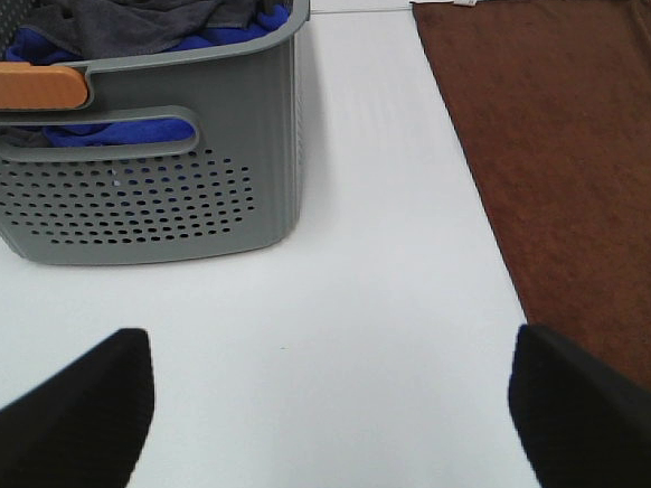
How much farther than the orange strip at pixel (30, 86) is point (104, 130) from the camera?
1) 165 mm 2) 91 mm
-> 2) 91 mm
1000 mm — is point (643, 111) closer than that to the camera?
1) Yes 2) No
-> 1) Yes
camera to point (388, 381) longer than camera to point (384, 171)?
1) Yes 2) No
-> 2) No
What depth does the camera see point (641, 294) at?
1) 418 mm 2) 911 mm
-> 1) 418 mm
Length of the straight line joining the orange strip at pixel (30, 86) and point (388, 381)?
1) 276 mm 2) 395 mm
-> 1) 276 mm
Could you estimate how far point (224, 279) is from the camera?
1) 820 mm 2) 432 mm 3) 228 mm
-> 2) 432 mm
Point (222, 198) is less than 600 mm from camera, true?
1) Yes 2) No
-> 1) Yes
